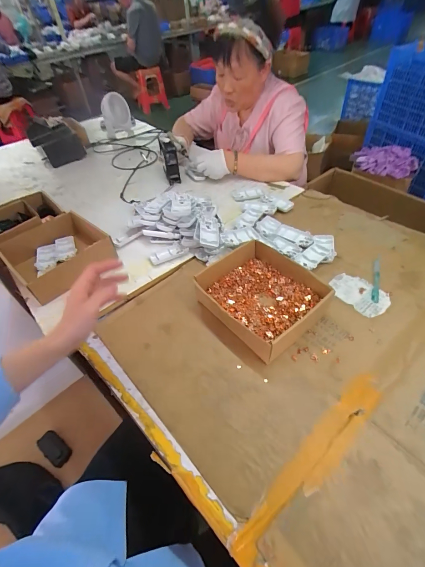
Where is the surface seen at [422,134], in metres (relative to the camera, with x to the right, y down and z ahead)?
(1.143, -0.807, 1.584)

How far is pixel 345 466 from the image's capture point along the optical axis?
382mm

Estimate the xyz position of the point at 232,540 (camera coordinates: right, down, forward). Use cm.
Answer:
(2.5, 32.1, 34.2)

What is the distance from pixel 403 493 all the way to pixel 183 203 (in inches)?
25.50

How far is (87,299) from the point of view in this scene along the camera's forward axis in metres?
0.419

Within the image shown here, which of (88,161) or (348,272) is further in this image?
(88,161)

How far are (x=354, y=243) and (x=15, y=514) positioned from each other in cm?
103.9

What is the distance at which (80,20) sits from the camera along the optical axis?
210.1cm

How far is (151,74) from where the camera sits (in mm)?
2168

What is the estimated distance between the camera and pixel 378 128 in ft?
5.737

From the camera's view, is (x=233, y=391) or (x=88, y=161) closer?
(x=233, y=391)

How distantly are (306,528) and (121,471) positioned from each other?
1.154 ft

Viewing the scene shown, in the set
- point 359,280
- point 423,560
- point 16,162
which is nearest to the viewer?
point 423,560

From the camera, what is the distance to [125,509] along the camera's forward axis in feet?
1.546

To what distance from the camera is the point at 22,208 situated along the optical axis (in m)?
0.754

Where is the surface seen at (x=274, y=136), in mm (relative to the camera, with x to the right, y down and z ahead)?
(205, -485, 961)

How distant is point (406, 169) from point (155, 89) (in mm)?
1990

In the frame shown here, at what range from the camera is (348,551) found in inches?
12.86

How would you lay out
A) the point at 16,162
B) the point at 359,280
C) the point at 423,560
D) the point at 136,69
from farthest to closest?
the point at 136,69, the point at 16,162, the point at 359,280, the point at 423,560

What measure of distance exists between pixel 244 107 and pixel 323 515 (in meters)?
1.050

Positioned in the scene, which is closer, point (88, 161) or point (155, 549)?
point (155, 549)

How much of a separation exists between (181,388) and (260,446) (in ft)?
0.509

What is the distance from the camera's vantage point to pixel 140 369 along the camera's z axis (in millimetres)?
515
